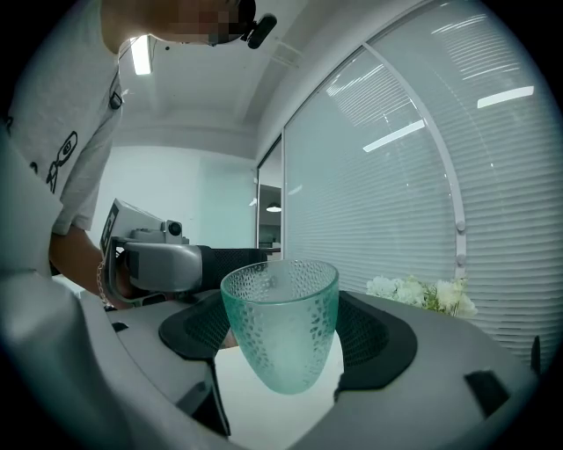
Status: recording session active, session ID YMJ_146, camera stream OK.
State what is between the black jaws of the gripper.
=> A translucent green cup.
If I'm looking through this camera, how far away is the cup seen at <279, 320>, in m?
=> From the lens, the cup seen at <279, 320> is about 0.05 m away.
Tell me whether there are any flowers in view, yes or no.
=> Yes, there are.
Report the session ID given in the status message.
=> The session ID is YMJ_146.
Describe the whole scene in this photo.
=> A translucent green textured cup is held between the black jaws of a gripper in a bright indoor room. A person in a light patterned shirt stands at the left, with their face blurred out, beside a grey mechanical device. On the right are large glass panels with horizontal blinds and some white flowers.
